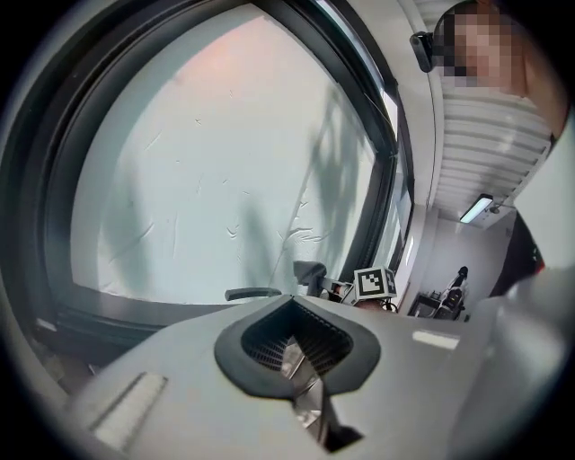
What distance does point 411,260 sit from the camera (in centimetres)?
219.8

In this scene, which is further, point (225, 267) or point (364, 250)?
point (364, 250)

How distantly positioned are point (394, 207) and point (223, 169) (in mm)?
1558

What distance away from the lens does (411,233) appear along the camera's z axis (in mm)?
2130

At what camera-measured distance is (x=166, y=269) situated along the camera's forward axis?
7.06 inches

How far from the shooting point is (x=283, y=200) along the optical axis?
300 millimetres

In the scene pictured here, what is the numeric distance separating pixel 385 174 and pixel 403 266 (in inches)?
105.00

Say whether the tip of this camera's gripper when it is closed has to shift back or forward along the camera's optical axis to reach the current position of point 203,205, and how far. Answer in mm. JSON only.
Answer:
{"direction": "forward", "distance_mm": 92}

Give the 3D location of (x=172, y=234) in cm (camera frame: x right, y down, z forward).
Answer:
(-18.4, 0.8, 17.8)

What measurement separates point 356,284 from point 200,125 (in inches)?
16.34

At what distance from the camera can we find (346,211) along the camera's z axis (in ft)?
1.595

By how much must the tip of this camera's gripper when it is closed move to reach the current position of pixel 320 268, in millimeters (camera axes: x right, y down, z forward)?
(83, 54, 255)

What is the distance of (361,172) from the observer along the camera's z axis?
1.684 feet

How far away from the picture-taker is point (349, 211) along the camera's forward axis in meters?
0.507

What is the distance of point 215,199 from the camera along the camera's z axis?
0.211m

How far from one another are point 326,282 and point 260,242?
0.206m

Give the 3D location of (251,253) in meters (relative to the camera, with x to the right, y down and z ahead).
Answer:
(-0.077, 0.051, 0.278)

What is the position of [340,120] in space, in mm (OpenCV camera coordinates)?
(178, -366, 365)

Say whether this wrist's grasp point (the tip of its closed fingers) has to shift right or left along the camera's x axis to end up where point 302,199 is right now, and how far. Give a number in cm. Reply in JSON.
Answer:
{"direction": "right", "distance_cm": 2.9}

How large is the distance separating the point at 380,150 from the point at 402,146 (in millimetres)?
1213

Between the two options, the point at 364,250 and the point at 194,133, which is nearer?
the point at 194,133

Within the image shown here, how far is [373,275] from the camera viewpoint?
25.1 cm

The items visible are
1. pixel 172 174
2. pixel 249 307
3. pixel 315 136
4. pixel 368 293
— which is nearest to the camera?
pixel 249 307

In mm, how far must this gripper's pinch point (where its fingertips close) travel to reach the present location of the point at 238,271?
197

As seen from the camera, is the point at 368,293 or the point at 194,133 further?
the point at 368,293

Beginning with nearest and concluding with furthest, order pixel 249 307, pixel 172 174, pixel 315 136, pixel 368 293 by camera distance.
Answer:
pixel 249 307 < pixel 172 174 < pixel 368 293 < pixel 315 136

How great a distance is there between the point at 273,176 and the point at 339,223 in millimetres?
306
